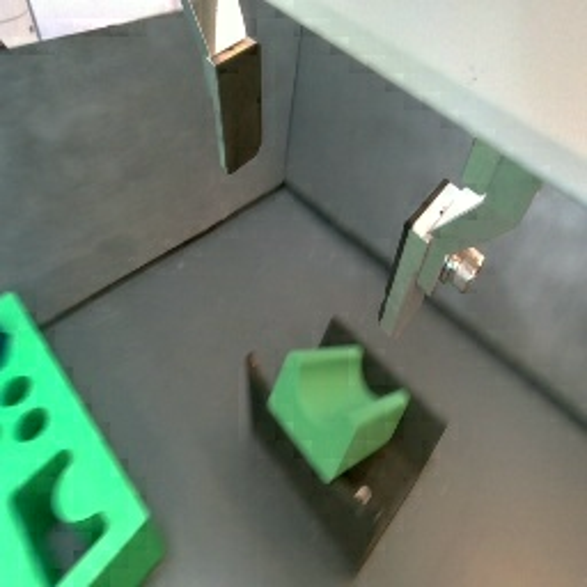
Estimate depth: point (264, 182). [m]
approx. 0.507 meters

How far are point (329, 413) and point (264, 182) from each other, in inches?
approx. 12.7 inches

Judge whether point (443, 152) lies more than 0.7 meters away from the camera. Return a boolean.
false

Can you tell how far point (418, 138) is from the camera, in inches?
approx. 16.9 inches

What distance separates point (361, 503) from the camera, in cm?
approx. 21.5 centimeters

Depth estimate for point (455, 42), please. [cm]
approx. 6.5 centimeters

